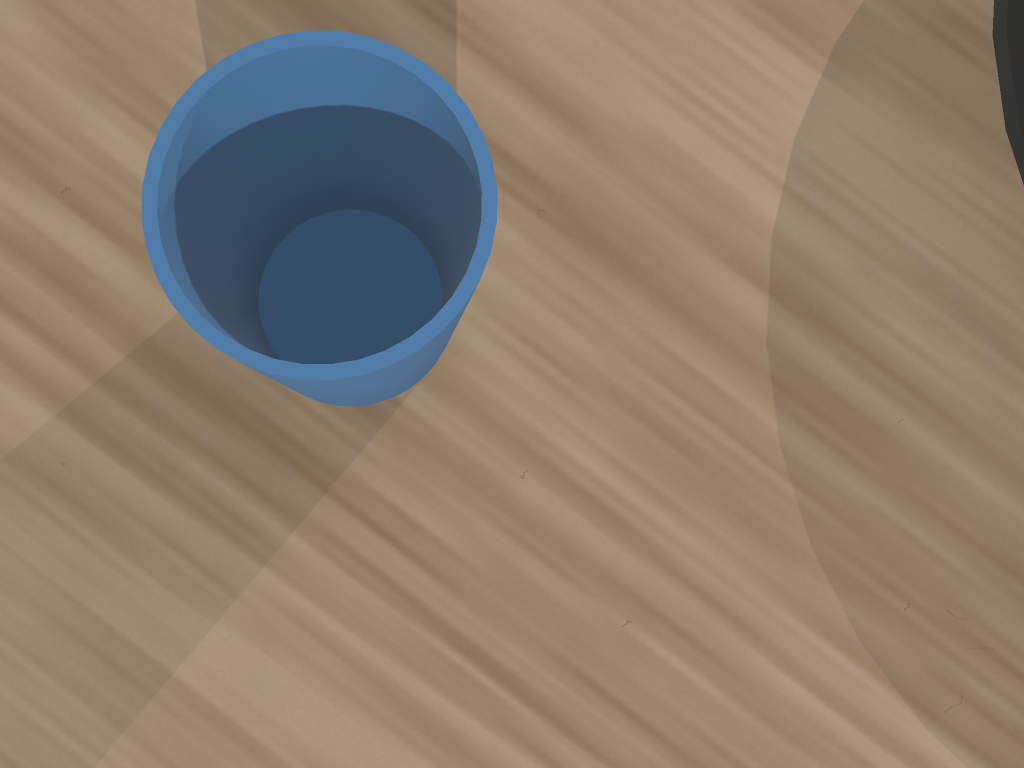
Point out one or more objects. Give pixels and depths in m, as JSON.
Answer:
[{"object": "cup", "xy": [322, 212], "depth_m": 0.702}]

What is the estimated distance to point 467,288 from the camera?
58.8cm

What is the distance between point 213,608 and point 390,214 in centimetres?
9.7

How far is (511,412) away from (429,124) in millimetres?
104

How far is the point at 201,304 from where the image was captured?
1.995ft

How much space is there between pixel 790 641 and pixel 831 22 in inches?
5.63

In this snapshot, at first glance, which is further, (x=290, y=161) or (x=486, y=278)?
(x=486, y=278)

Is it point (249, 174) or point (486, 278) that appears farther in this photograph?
point (486, 278)

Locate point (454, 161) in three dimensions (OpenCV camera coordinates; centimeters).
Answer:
(-1.1, -4.4, 61.7)

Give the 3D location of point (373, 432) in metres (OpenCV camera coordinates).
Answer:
(-0.031, 0.011, 0.700)

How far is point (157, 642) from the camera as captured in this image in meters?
0.69

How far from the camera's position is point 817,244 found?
0.71 m

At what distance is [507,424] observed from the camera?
70.1cm

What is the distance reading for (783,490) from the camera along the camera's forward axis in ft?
2.29

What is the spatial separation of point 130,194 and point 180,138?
0.11 meters

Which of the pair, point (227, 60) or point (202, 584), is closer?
point (227, 60)

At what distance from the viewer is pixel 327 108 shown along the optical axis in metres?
0.63

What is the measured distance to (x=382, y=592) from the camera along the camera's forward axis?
69.5 cm
